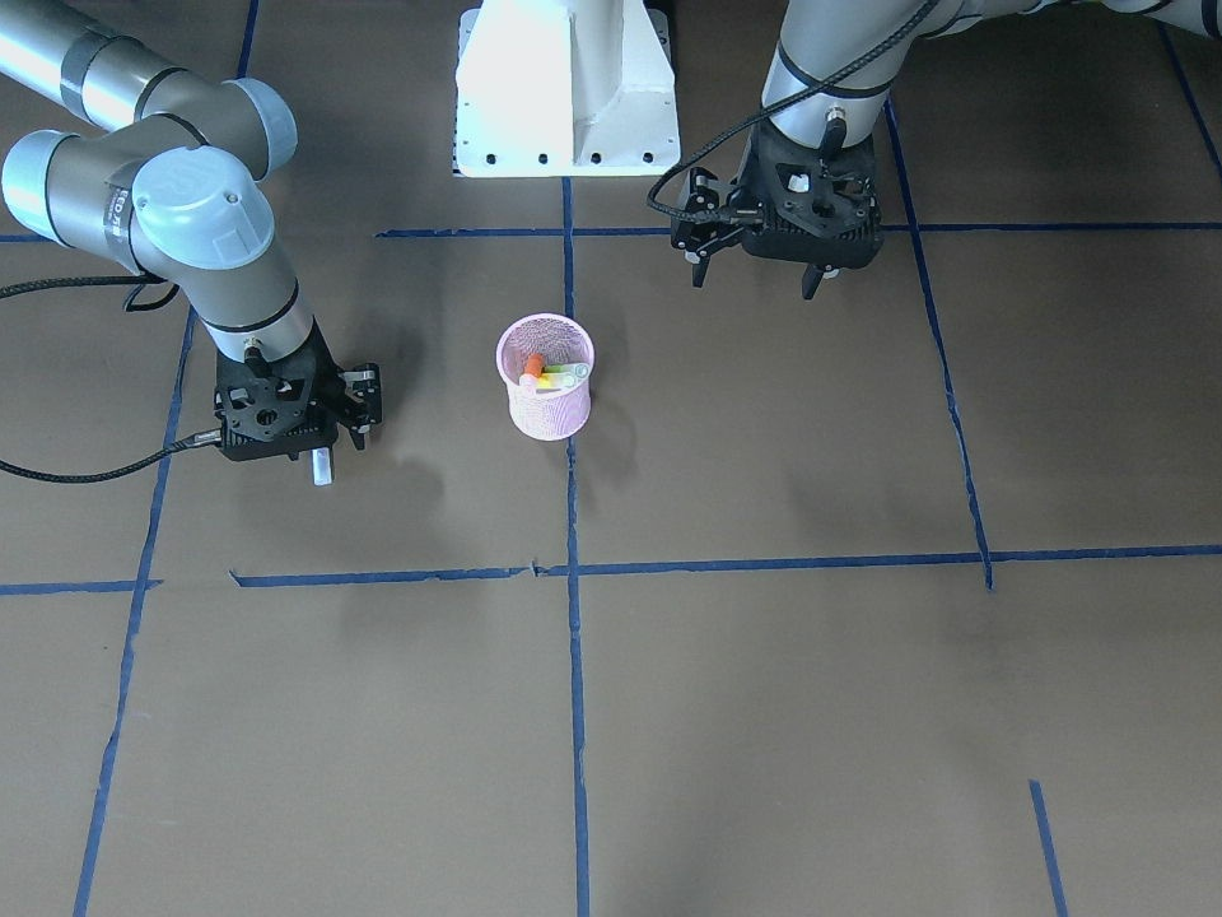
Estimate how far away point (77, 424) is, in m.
0.879
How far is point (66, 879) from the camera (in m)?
0.709
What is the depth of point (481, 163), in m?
1.013
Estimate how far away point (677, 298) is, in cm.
96.6
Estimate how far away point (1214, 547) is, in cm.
87.9
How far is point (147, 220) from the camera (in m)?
0.554
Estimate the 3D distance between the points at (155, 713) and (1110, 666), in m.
0.863
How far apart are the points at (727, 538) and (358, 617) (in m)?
0.354
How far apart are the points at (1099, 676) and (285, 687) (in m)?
0.741
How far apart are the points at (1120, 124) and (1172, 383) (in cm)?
37.8
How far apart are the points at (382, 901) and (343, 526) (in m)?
0.331
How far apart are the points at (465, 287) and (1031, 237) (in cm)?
65.4
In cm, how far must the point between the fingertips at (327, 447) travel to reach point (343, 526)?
7.8
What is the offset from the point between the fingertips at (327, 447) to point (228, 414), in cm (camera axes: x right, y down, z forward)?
-5.2, -2.6, -9.6
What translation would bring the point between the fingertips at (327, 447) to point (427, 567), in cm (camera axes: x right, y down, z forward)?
10.0, 11.4, -1.8
